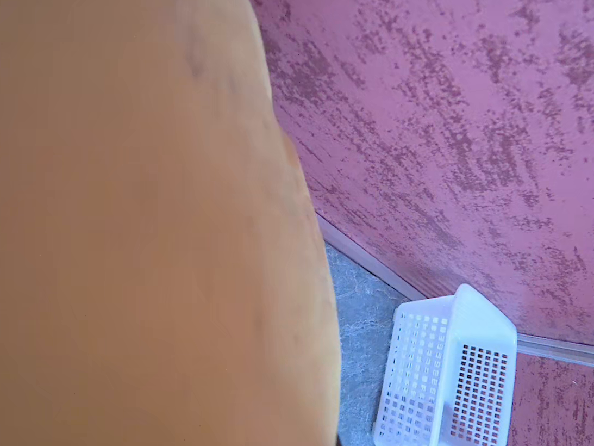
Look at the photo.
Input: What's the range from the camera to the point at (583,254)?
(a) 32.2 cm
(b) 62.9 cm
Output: a
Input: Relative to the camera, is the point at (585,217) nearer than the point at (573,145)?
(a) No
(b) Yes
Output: a
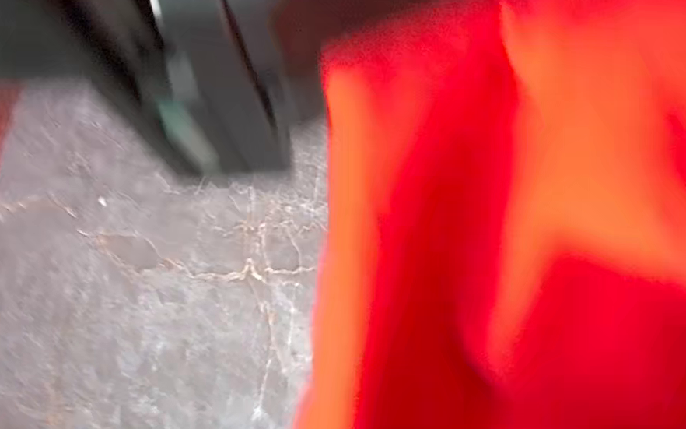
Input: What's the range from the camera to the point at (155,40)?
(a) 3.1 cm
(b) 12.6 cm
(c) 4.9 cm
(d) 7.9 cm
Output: d
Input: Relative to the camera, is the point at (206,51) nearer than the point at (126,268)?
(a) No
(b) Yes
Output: b
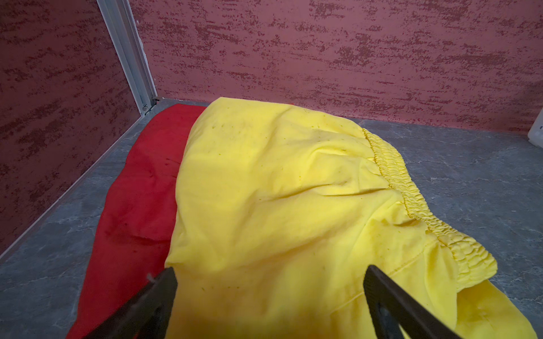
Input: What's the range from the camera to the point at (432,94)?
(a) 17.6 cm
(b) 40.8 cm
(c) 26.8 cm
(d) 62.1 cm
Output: b
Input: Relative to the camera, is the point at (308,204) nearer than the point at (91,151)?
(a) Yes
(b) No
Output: a
